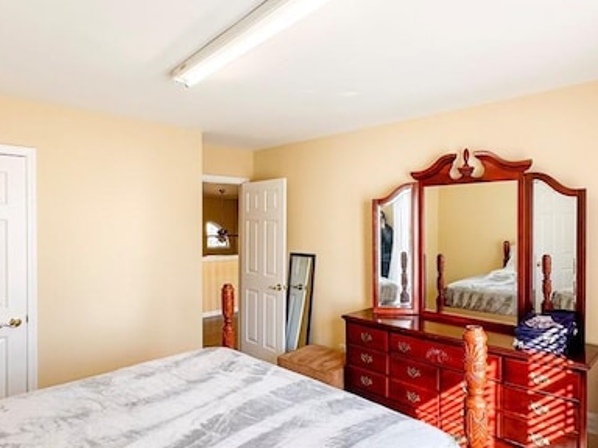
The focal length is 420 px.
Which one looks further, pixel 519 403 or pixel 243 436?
pixel 519 403

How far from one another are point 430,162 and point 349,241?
1.00m

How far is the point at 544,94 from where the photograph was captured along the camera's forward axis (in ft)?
9.07

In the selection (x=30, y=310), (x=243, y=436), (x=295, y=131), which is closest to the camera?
(x=243, y=436)

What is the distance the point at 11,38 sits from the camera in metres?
1.98

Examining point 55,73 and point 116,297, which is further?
point 116,297

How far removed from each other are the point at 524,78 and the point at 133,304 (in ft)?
10.5

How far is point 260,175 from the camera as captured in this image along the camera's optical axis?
15.5 ft

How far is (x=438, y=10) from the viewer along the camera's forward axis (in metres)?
1.77

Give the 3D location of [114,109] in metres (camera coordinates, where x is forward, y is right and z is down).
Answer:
(3.17, -1.39, -0.85)

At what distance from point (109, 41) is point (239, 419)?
1.82 m

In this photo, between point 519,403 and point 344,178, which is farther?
point 344,178

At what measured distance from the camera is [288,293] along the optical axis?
168 inches

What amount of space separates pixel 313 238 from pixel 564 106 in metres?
2.27

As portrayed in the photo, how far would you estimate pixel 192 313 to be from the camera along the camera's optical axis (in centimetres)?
377

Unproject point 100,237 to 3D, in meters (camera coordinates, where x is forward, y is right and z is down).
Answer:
(3.24, -1.56, 0.11)

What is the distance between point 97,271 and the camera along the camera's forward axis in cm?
322

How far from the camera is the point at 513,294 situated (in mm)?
2771

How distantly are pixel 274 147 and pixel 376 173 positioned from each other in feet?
4.44

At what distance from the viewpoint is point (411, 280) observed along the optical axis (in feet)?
10.8

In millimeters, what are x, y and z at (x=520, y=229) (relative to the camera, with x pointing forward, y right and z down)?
(2715, 1411, 44)

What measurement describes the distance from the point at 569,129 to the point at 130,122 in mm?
3144

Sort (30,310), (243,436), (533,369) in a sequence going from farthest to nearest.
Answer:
(30,310), (533,369), (243,436)
